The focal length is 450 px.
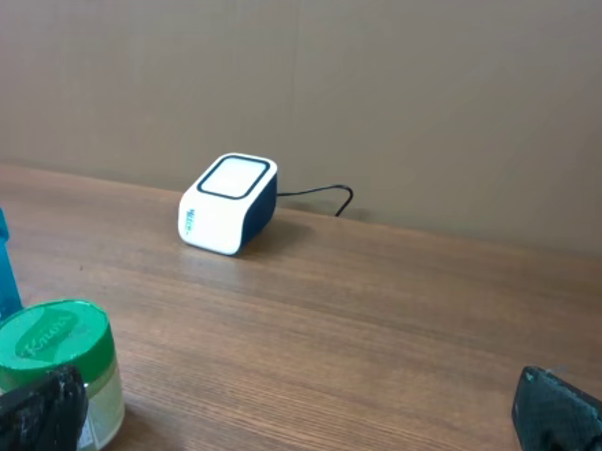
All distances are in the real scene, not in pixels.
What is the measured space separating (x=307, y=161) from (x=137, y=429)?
0.436 metres

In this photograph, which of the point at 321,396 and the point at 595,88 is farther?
the point at 595,88

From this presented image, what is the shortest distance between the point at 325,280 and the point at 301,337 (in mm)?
104

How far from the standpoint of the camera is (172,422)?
1.021 ft

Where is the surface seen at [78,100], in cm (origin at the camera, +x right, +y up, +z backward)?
(-35.9, 20.2, -71.4)

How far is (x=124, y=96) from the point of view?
0.690 metres

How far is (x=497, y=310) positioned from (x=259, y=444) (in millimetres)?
288

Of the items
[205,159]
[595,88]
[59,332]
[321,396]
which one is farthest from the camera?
[205,159]

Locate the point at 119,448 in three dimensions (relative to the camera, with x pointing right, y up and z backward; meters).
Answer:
(-0.119, -0.147, -0.291)

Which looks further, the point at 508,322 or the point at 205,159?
the point at 205,159

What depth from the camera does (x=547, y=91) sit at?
0.532m

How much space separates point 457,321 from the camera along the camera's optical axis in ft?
1.442

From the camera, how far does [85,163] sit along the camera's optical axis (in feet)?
2.497

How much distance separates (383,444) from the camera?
30.6 centimetres

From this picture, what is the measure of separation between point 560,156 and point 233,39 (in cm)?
45.5

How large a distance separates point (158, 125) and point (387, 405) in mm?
545

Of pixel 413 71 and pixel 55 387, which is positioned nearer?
pixel 55 387

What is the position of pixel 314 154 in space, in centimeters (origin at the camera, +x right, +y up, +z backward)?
(2.0, 10.3, -64.4)

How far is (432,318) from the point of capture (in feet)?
1.451

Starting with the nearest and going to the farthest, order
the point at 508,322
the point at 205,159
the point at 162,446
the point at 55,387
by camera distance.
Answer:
the point at 55,387, the point at 162,446, the point at 508,322, the point at 205,159

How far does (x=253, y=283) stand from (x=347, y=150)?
0.252m

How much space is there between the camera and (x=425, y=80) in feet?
1.851

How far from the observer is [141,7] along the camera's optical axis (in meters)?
0.626
